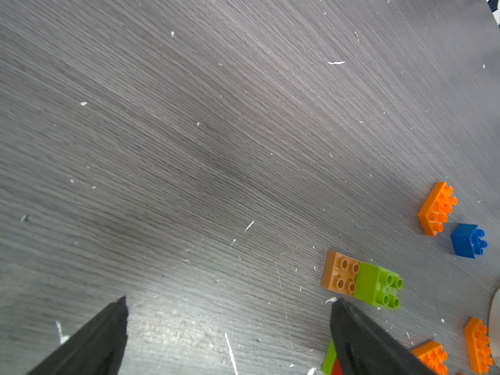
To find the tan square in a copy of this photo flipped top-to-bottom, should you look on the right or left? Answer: right
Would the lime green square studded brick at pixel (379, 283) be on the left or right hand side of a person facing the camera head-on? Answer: left
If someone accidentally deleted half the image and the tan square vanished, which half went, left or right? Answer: right
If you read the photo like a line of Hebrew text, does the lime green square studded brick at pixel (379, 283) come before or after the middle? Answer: before
